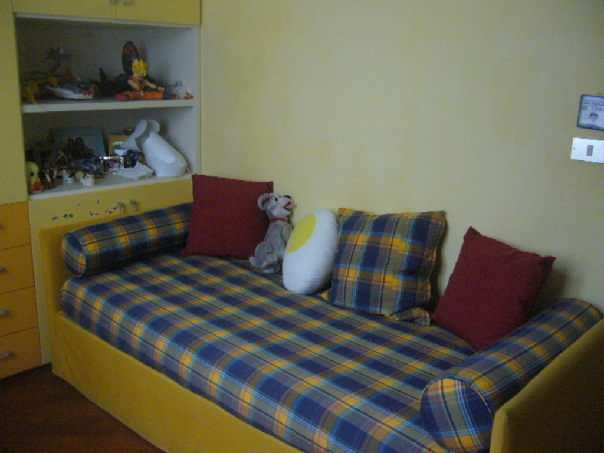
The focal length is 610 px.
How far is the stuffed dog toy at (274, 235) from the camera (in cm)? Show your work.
Opposite edges: (278, 194), (266, 273)
Physical size ≈ 35.9 cm
Size in pixels = √((278 - 266)² + (273 - 194)²) = 80 px
Distance = focal length × physical size / size in pixels = 610 × 35.9 / 80 = 273.7 cm
